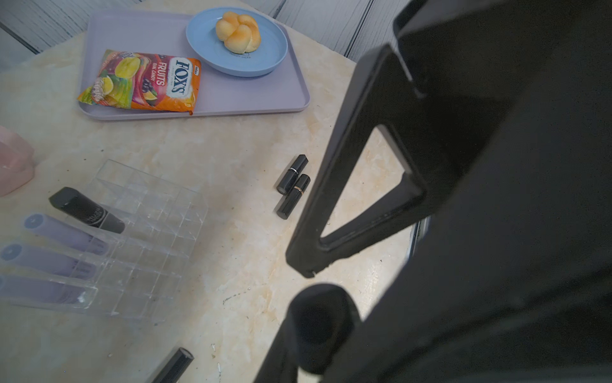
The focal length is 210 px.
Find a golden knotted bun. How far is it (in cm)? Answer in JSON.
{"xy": [236, 29], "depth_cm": 41.9}
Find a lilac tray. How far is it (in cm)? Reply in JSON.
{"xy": [275, 92], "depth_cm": 42.9}
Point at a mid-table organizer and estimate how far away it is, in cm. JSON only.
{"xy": [126, 285], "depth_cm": 25.1}
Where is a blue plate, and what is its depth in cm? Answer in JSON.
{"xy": [258, 63], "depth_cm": 43.6}
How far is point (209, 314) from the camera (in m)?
0.258
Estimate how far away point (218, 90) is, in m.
0.396
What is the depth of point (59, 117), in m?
0.317
